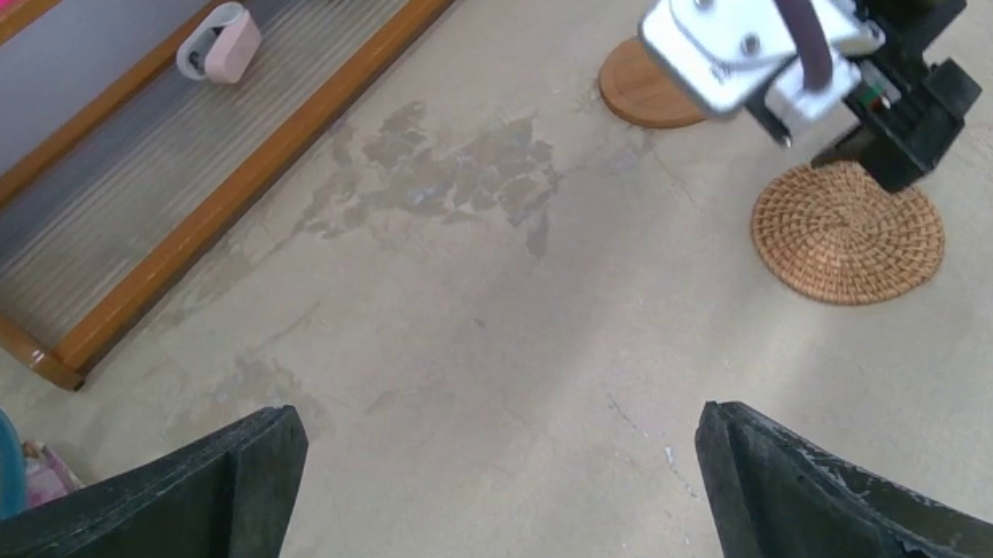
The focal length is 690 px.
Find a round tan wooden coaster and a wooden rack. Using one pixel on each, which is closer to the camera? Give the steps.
Round tan wooden coaster: at (847, 238), depth: about 37.4 cm
Wooden rack: at (53, 259), depth: about 46.6 cm
Compare the depths: 37.4 < 46.6
Closer to the camera: round tan wooden coaster
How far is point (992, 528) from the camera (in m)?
0.082
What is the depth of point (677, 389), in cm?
35.0
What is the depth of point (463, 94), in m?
0.490
